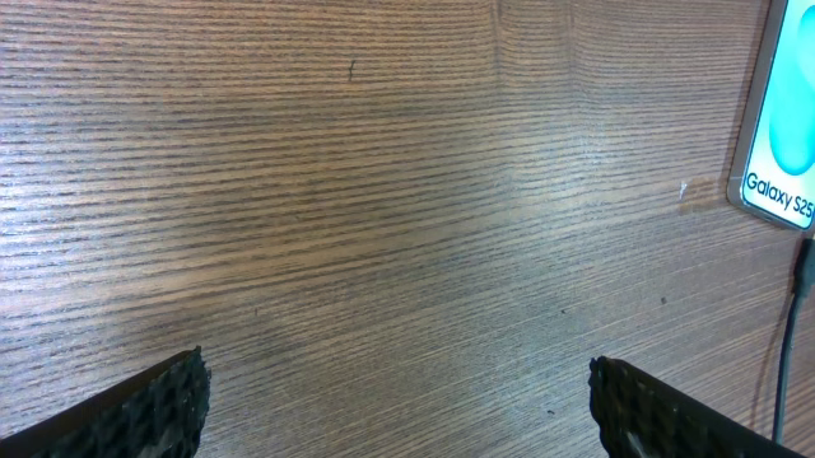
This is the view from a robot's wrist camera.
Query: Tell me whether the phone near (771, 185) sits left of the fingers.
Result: no
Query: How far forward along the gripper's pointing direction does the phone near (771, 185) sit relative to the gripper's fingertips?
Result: Looks like 137 mm.
